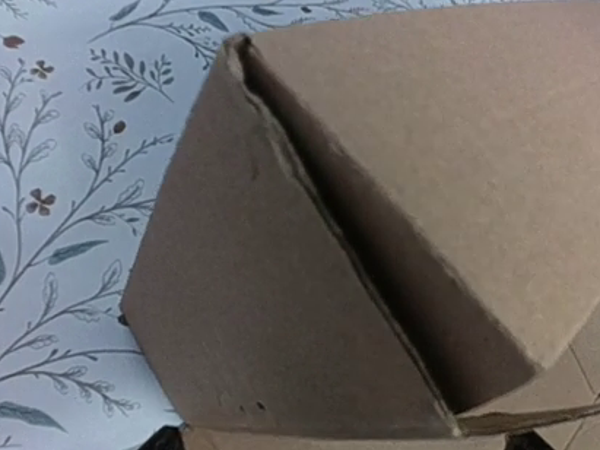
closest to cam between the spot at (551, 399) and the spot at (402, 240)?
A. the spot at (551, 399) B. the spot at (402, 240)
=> B.
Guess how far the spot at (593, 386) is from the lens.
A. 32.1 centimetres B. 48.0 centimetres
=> A.
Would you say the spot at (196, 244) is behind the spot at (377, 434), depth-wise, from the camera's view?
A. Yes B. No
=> A.
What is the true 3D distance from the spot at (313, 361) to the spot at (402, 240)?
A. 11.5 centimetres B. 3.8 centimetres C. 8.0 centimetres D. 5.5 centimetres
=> B.
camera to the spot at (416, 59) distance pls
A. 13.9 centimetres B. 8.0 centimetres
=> B.
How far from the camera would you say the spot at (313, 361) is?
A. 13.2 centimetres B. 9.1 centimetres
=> B.
